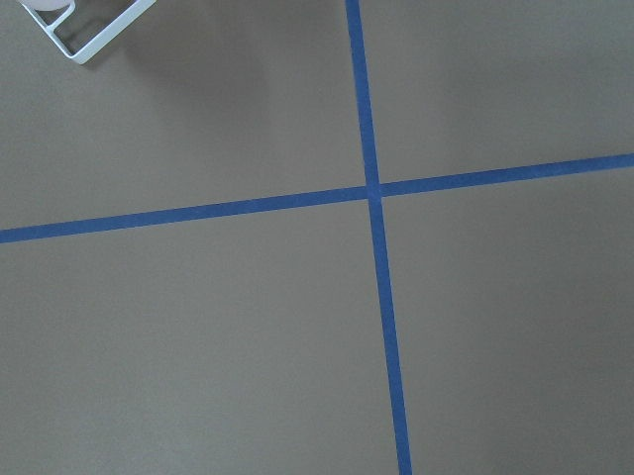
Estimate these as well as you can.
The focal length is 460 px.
What is the distance between the camera and pixel (51, 64)? In cm, please.
Answer:
34.1
camera to pixel (247, 427) distance pls
In cm, please.
Answer:
35.7
Using depth, how far is pixel (423, 21) from pixel (290, 82)? In cm, please.
Answer:
10.6
